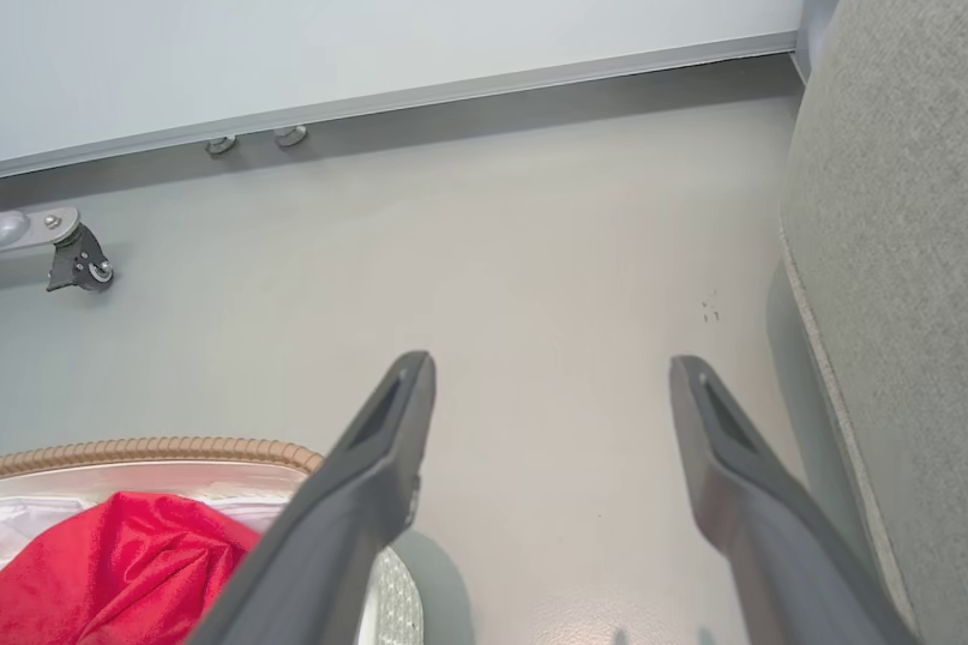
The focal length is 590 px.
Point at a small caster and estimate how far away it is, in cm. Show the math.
Location: (79, 267)
Edge pixels: (80, 224), (80, 288)
Size in the image = 288 - 224 = 64 px
True size: about 6.4 cm
Distance from the camera = focal length * true size / size in the image = 590 * 6.4 / 64 = 59.0 cm
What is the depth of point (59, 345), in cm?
57.4
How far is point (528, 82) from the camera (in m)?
0.571
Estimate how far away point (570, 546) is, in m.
0.384
